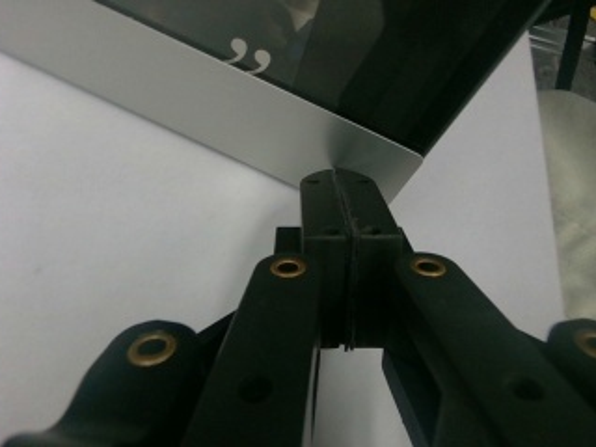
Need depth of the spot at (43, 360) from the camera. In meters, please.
0.09m.

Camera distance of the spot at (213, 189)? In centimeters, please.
It's roughly 11cm from the lens.

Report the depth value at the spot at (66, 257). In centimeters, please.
I'd say 10cm.

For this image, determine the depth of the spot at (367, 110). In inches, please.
3in from the camera.

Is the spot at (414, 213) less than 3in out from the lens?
no

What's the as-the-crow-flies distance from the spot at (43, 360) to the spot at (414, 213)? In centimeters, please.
They're about 10cm apart.

